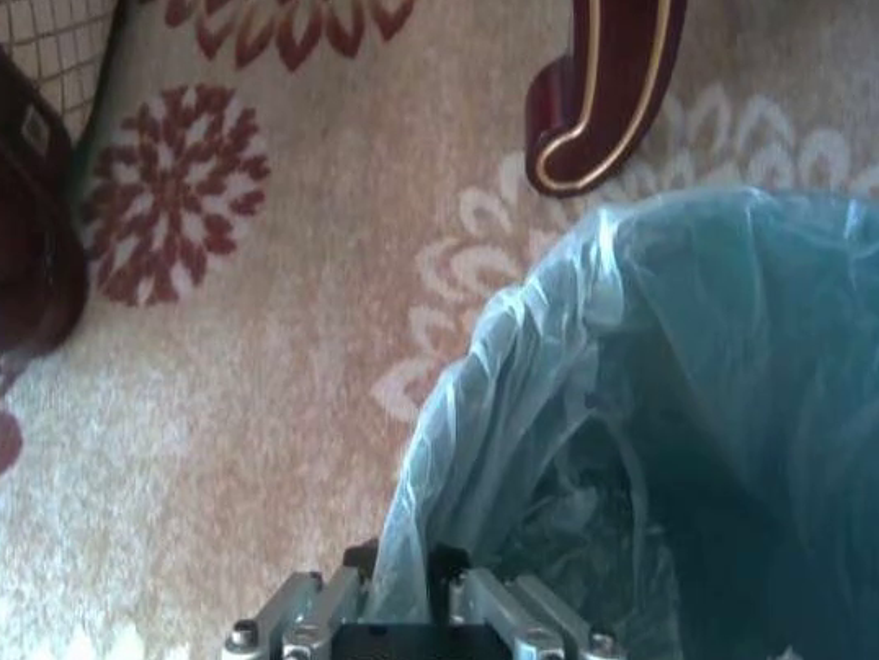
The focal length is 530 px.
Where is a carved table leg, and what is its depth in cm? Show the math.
Pixel: (600, 90)
Endpoints: (550, 63), (657, 111)
Span in pixels = √((657 - 550)² + (111 - 63)²) = 117 px
Physical span ≈ 8.3 cm
Distance from the camera = focal length · physical span / span in pixels = 530 · 8.3 / 117 = 37.6 cm
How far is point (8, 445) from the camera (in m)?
0.47
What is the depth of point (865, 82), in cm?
42.4
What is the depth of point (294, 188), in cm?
48.3
